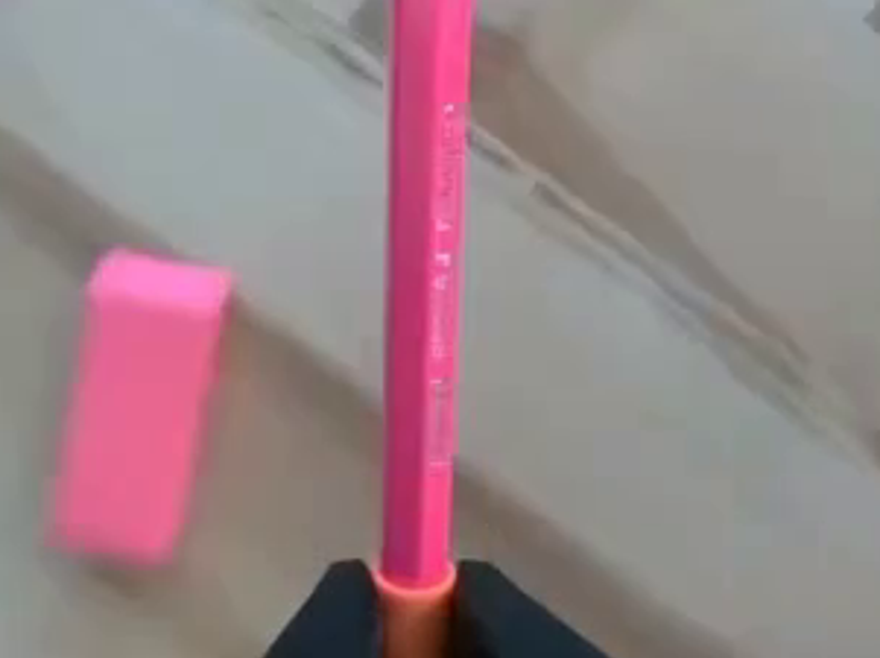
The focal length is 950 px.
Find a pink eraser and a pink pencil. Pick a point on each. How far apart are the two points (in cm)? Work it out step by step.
Pink eraser: pixel (153, 299), depth ≈ 15.2 cm
Pink pencil: pixel (440, 1), depth ≈ 8.5 cm
Difference across the image ≈ 4.2 cm
Depth difference = 15.2 - 8.5 = 6.7 cm
Straight-line distance = √(difference across the image² + depth difference²) = √(4.2² + 6.7²) = 7.9 cm
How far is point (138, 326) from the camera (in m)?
0.153
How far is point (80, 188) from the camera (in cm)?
15.6
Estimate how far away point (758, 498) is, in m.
0.153
